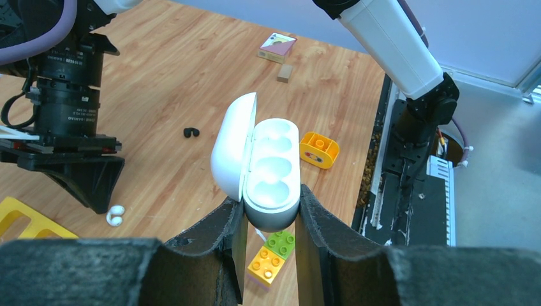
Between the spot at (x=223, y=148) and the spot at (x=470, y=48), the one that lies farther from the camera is the spot at (x=470, y=48).
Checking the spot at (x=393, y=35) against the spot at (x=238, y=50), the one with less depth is the spot at (x=393, y=35).
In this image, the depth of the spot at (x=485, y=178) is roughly 46.9 cm.
